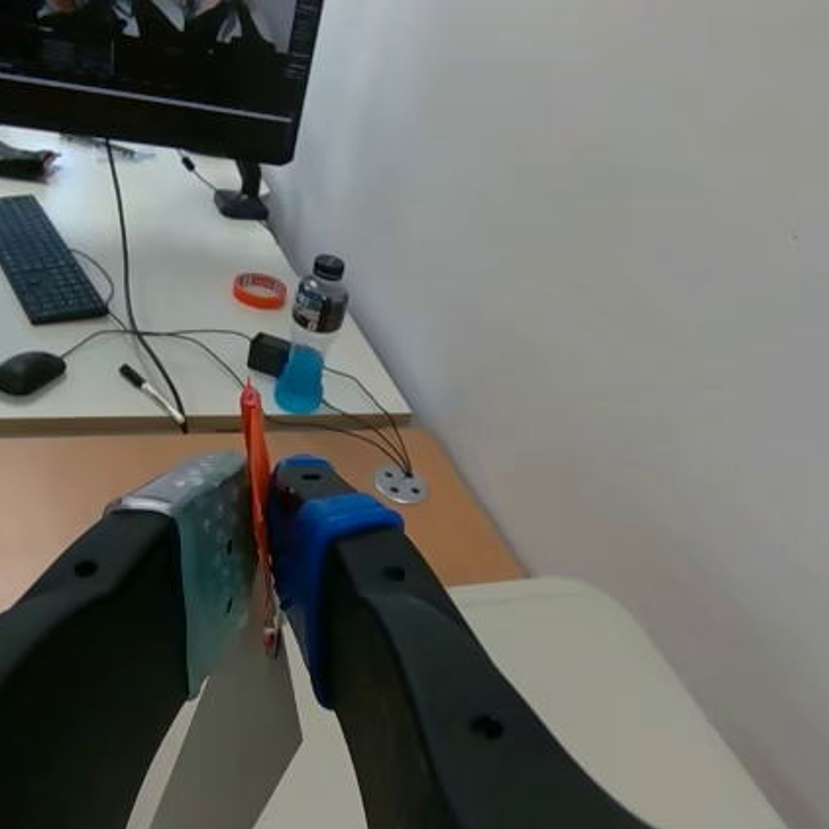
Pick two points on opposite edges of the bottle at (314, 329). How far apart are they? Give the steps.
Actual size ≈ 22.5 cm
Endpoints: (296, 414), (331, 256)
Size in pixels = sqrt((331 - 296)^2 + (414 - 256)^2) = 162 px
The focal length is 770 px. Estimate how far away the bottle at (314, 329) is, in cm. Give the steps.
Depth = focal length * actual size / size in pixels = 770 * 22.5 / 162 = 106.9 cm
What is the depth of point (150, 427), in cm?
99.8
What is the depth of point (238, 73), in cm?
122.0
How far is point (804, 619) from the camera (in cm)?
63.3
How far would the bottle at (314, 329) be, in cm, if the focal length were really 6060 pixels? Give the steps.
Depth = focal length * actual size / size in pixels = 6060 * 22.5 / 162 = 841.7 cm
